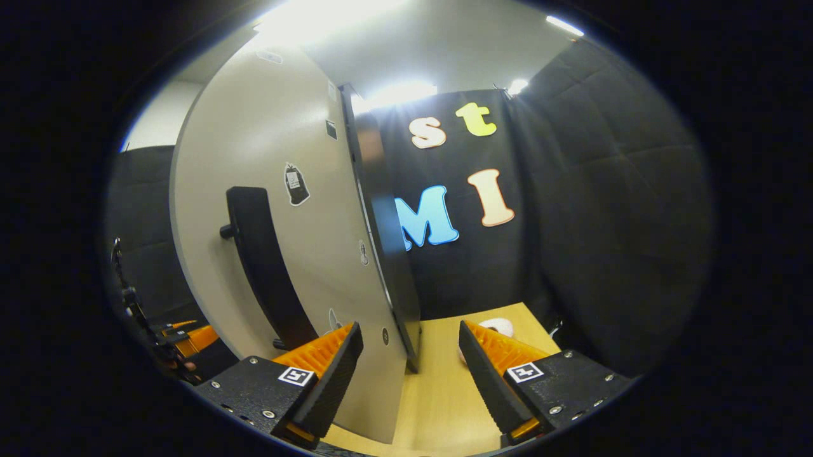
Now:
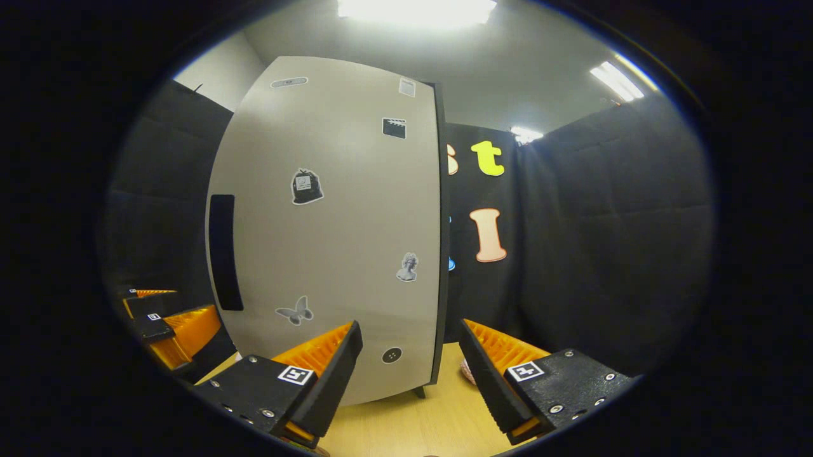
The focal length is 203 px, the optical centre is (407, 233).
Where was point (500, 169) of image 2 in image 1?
[492, 127]
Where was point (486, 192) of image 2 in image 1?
[481, 154]
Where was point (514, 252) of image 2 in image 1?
[524, 210]
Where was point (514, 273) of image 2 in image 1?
[527, 234]
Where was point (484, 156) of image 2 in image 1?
[471, 118]
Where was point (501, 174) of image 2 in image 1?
[494, 132]
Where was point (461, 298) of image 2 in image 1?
[472, 267]
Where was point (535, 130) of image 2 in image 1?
[521, 79]
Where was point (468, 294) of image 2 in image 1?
[478, 263]
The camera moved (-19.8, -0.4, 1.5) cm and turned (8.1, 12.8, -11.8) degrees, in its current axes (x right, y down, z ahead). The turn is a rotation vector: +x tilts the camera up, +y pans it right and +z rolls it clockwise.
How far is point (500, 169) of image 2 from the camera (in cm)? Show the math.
In image 1: (492, 127)
Lens distortion: too large to triangulate
Depth ≈ 107.1 cm
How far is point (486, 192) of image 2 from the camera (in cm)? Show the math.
In image 1: (481, 154)
Lens distortion: too large to triangulate
Depth ≈ 101.4 cm
